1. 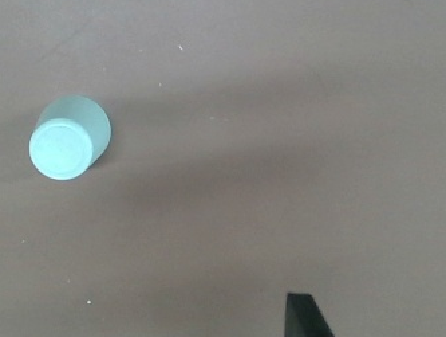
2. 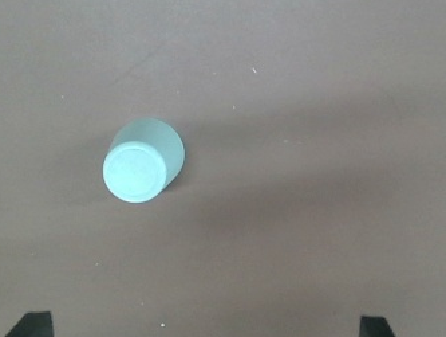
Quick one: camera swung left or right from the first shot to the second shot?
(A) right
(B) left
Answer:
B
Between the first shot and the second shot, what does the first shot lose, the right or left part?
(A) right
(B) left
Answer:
B
